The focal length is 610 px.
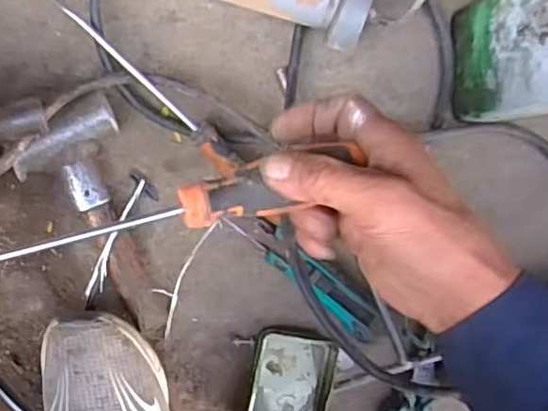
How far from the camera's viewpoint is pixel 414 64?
1.962 ft

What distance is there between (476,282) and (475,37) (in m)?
0.305

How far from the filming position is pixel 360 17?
1.694 feet

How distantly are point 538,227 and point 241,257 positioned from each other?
278mm

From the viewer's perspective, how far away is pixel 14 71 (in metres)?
0.488

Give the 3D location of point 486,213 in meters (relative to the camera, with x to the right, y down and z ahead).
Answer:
(0.183, 0.012, 0.619)

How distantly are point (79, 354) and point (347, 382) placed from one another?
0.252m

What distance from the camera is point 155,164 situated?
0.530 m

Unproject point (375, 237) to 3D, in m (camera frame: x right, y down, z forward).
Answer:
(0.047, 0.018, 0.328)

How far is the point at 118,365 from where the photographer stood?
1.500 feet

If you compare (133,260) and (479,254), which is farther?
(133,260)

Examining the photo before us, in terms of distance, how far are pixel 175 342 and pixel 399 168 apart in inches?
11.13

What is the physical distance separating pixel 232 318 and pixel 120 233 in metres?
0.132

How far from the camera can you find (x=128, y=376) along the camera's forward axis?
1.514 ft

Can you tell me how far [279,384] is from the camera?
55.8 centimetres

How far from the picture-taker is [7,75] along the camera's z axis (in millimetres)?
487

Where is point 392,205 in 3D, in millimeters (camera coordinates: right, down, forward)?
(54, 2, 322)

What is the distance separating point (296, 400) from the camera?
561 millimetres

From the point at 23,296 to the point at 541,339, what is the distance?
0.379 metres
